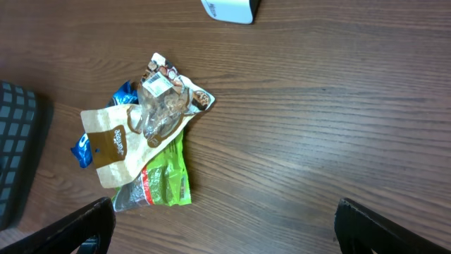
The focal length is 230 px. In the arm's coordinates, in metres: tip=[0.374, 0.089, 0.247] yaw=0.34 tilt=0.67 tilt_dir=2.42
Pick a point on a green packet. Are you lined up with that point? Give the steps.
Green packet: pixel (158, 187)
Spot straight below the gripper: (287, 175)
Error right in the picture ≈ -0.199 m
Error up in the picture ≈ -0.024 m
Picture right, in the arm's axes = (cos(yaw), sin(yaw)) = (cos(0.34), sin(0.34)) = (0.943, 0.333)
Picture up, in the arm's axes = (-sin(yaw), cos(yaw)) = (-0.333, 0.943)
Move = error right × picture right + error up × picture up = -0.199 × (0.943, 0.333) + (-0.024) × (-0.333, 0.943) = (-0.180, -0.089) m
New position = tip + move = (0.374, 0.089) + (-0.180, -0.089) = (0.194, 0.000) m
Distance to move = √((-0.180)² + (-0.089)²) = 0.201 m
Lined up (within 0.02 m)? 0.201 ≥ 0.02, so no
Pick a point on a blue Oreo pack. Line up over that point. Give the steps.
Blue Oreo pack: pixel (125, 95)
Spot straight below the gripper: (287, 175)
Error right in the picture ≈ -0.289 m
Error up in the picture ≈ 0.139 m
Picture right, in the arm's axes = (cos(yaw), sin(yaw)) = (cos(0.34), sin(0.34)) = (0.943, 0.333)
Picture up, in the arm's axes = (-sin(yaw), cos(yaw)) = (-0.333, 0.943)
Move = error right × picture right + error up × picture up = -0.289 × (0.943, 0.333) + 0.139 × (-0.333, 0.943) = (-0.319, 0.035) m
New position = tip + move = (0.374, 0.089) + (-0.319, 0.035) = (0.055, 0.124) m
Distance to move = √((-0.319)² + 0.035²) = 0.321 m
Lined up before the move (within 0.02 m)? 0.321 ≥ 0.02, so no
